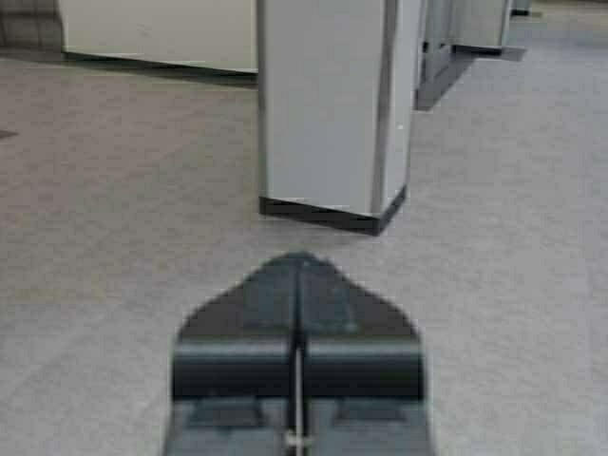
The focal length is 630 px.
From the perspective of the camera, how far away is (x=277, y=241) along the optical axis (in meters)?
2.43

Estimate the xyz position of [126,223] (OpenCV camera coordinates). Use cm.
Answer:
(-71.8, -9.4, 254.6)

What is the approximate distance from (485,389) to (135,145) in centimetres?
247.0

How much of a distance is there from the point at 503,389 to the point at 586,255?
985mm

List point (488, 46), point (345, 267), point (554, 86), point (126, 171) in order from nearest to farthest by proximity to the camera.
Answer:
1. point (345, 267)
2. point (126, 171)
3. point (554, 86)
4. point (488, 46)

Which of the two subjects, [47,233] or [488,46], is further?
[488,46]

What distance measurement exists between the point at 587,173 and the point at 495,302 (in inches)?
61.63

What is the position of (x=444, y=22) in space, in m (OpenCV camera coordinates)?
(1.177, -1.921, 5.421)

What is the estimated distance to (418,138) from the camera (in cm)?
370.4

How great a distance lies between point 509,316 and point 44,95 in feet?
12.29

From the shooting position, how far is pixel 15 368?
171.1 cm

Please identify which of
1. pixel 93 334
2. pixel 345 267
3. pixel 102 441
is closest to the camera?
pixel 102 441

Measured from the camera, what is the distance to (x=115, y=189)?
2.88 metres

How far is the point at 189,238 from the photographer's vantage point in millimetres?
2430

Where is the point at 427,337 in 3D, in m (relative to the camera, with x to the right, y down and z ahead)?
(0.360, 0.270, 1.891)

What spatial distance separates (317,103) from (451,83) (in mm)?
3033

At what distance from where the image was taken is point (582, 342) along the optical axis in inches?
75.02

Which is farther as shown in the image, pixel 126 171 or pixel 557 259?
pixel 126 171

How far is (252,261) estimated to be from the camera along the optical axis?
7.451ft

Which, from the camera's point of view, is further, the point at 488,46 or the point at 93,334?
the point at 488,46

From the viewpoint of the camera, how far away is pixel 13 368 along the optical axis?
1711mm

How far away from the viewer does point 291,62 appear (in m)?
2.34

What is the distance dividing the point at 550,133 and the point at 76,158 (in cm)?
277.3
